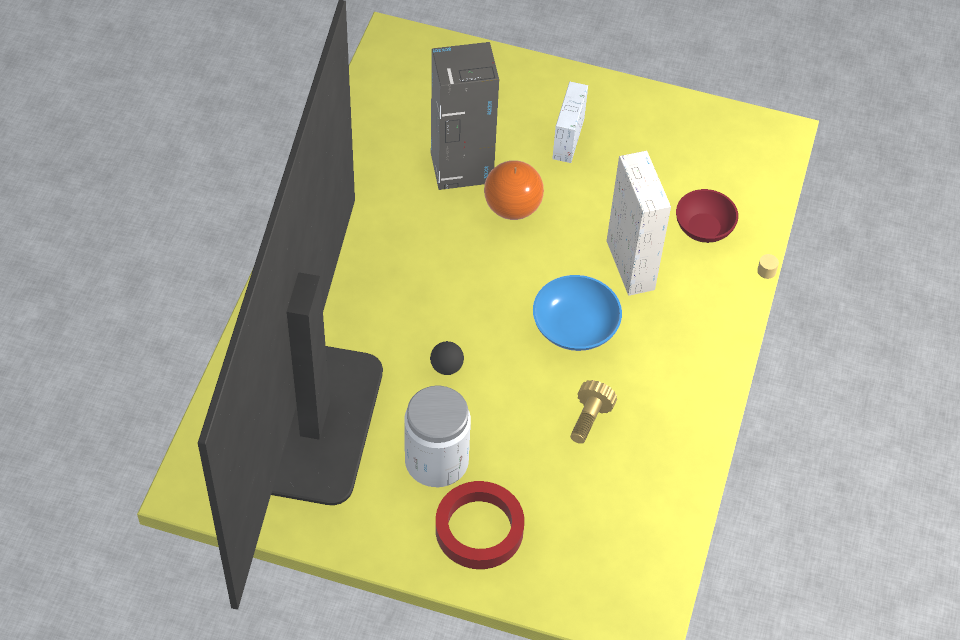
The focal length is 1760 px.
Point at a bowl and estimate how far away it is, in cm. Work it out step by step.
Pixel: (577, 312)
Edges: (533, 313), (621, 313)
Span in the image = 621 - 533 = 88 px
True span ~ 11.4 cm
Distance from the camera = focal length * true span / span in the image = 1760 * 11.4 / 88 = 228.0 cm
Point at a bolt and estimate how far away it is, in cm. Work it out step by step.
Pixel: (593, 405)
Edges: (577, 442), (603, 383)
Span in the image = sqrt((603 - 577)**2 + (442 - 383)**2) = 64 px
True span ~ 8.2 cm
Distance from the camera = focal length * true span / span in the image = 1760 * 8.2 / 64 = 225.5 cm
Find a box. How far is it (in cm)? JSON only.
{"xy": [638, 222], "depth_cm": 219.1}
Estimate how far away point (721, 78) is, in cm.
352.0
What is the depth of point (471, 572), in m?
2.079
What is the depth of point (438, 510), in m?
2.097
